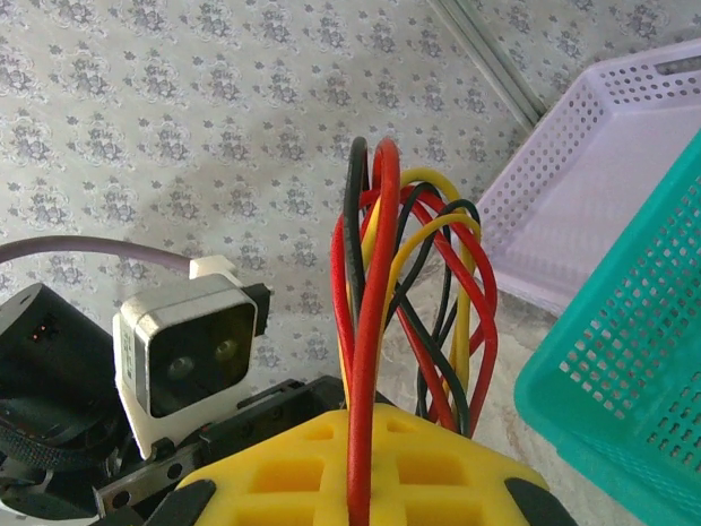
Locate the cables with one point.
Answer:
(380,274)

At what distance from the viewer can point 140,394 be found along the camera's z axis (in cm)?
15.7

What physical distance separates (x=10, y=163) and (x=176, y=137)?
0.689ft

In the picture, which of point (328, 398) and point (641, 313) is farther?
point (641, 313)

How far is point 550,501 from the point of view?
5.8 cm

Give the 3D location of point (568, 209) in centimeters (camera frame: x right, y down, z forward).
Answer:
(28.3, -6.9, 56.9)

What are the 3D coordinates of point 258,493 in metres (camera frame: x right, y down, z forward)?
(-0.013, 0.033, 0.062)

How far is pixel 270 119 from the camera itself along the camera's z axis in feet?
2.21

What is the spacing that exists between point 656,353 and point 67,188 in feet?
2.32

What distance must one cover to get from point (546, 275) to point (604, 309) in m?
0.19

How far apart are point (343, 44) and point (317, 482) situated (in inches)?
28.33

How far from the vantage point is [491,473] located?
6.4 centimetres

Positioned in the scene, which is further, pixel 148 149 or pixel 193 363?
pixel 148 149

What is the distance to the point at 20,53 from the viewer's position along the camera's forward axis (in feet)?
1.83

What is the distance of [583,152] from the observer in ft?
2.01

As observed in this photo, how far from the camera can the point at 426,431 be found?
78 mm

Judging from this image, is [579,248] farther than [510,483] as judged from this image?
Yes

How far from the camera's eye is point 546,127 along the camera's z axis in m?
0.59
